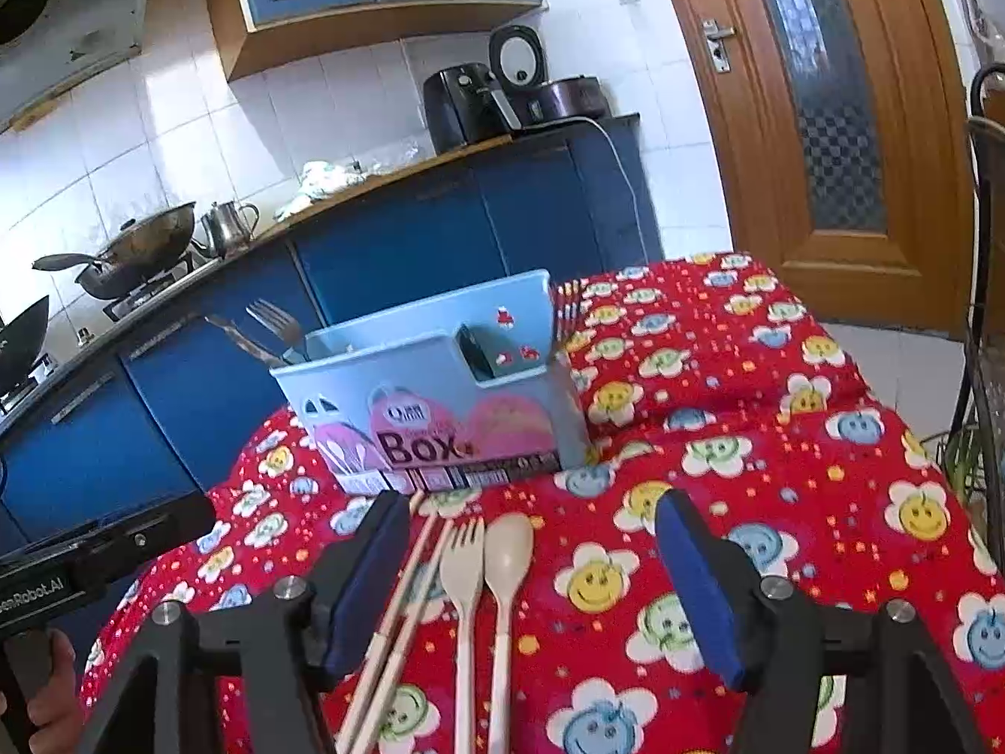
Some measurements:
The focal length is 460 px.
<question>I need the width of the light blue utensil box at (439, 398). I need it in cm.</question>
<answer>11.2cm</answer>
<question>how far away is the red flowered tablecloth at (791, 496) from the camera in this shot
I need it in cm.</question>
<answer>19.7cm</answer>
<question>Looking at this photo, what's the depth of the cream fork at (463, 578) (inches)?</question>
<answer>8.3in</answer>
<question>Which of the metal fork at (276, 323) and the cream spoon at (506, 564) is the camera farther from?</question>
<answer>the metal fork</answer>
